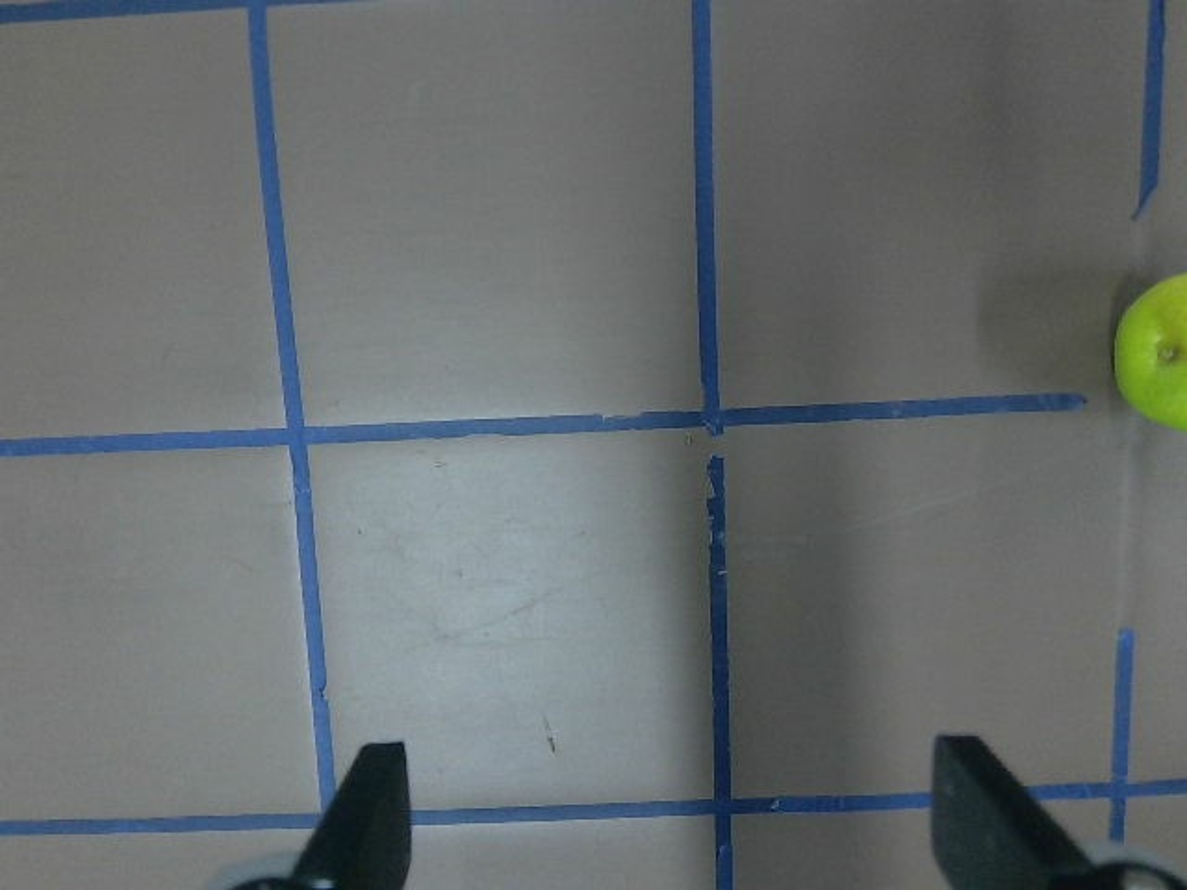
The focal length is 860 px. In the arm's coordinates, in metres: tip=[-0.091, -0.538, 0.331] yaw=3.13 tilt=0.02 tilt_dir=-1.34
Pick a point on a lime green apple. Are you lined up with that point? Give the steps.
Lime green apple: at (1152, 332)
Spot straight below the gripper: (627, 491)
Offset right in the image ≈ 0.273 m
Offset up in the image ≈ 0.082 m
Image right, in the arm's axes = (cos(yaw), sin(yaw)) = (cos(3.13), sin(3.13)) = (-1.000, 0.012)
Image up, in the arm's axes = (-sin(yaw), cos(yaw)) = (-0.012, -1.000)
Move = offset right × image right + offset up × image up = 0.273 × (-1.000, 0.012) + 0.082 × (-0.012, -1.000) = (-0.274, -0.079) m
Goal = tip + move = (-0.091, -0.538) + (-0.274, -0.079) = (-0.365, -0.617) m
Distance to move = √((-0.274)² + (-0.079)²) = 0.285 m
Lined up (within 0.02 m)? 0.285 ≥ 0.02, so no
